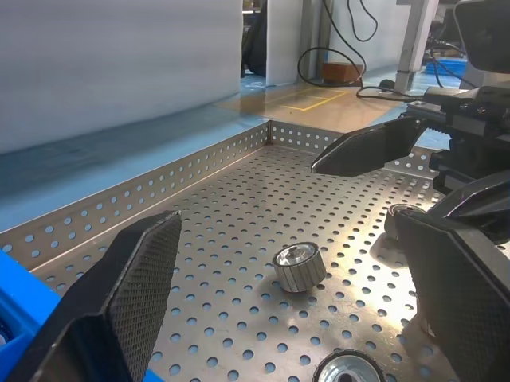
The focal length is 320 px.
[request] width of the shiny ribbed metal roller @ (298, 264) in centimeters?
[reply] 3.3 cm
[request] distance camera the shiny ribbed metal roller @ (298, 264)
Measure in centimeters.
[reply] 20.9 cm
